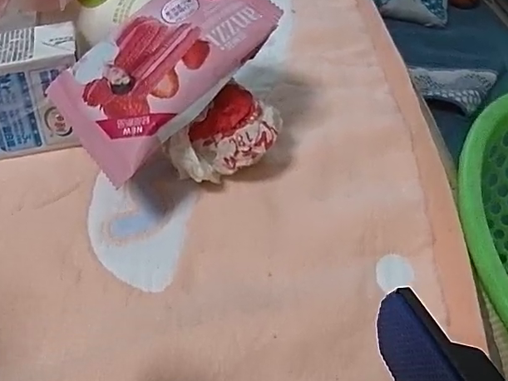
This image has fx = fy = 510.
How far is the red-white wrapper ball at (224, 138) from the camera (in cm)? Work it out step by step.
Real size ≈ 5.6 cm
Edges: (183, 178), (263, 102)
Size in pixels = sqrt((263 - 183)^2 + (178 - 102)^2) = 110 px
Distance = focal length * real size / size in pixels = 510 * 5.6 / 110 = 26.0 cm
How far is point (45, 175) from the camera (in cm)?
28.7
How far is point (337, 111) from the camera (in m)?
0.314
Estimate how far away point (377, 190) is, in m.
0.263
